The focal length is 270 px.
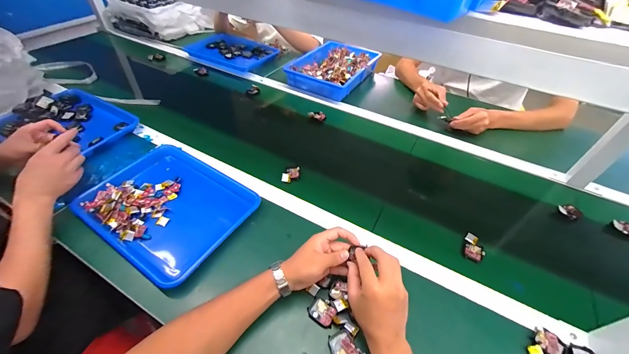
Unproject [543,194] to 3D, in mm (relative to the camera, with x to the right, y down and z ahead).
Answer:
(650, 50, 780)

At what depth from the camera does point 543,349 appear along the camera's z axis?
430 mm

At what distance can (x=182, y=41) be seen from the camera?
1.248 metres

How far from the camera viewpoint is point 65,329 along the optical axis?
2.051 ft

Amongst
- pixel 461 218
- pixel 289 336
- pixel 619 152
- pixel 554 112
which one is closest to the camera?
pixel 289 336

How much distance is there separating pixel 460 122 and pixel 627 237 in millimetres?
438

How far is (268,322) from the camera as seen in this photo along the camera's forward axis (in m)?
0.444

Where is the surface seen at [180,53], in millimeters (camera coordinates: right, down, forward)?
(-524, -480, 1073)

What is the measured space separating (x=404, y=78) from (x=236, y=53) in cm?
65.9

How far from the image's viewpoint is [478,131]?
0.802 meters

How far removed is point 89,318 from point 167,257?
33.9 centimetres

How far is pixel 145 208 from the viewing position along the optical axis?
58.1 cm

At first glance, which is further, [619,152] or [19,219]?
[619,152]

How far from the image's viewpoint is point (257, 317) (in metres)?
0.432

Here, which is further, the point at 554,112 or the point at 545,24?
the point at 554,112

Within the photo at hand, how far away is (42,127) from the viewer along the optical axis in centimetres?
58.7

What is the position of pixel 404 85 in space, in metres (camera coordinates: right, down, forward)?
(0.342, -0.348, 1.041)

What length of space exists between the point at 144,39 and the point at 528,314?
1505 mm

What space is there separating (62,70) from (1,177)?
0.554 meters

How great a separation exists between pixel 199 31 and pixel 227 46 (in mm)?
283

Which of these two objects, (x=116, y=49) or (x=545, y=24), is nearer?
(x=545, y=24)

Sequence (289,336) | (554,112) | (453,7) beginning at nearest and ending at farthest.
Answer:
(453,7) < (289,336) < (554,112)

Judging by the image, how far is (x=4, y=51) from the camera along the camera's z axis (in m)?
0.746
